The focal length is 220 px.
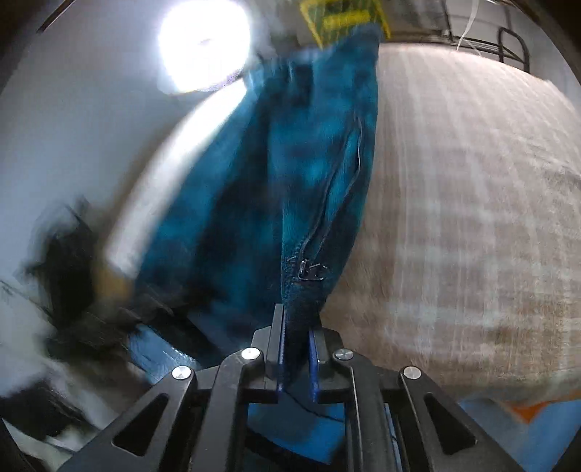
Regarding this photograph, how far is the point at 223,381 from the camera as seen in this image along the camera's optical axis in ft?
0.205

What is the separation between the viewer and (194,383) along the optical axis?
0.209 feet

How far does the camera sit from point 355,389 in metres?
0.060

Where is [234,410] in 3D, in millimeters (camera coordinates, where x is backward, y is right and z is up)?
(-50, -16, -45)

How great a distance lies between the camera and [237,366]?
0.070 metres

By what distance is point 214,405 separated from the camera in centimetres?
5.1

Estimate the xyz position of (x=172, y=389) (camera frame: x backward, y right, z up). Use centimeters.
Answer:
(-5.6, -4.0, -4.6)

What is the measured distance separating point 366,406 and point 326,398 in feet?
0.059

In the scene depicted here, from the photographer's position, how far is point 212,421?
45 millimetres

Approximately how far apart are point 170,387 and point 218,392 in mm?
18

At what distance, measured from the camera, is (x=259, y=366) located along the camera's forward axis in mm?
74

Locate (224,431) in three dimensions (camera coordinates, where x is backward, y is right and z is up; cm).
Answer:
(-4.2, -1.8, -4.6)

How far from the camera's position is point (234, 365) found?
0.232ft

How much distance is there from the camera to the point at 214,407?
0.051 m
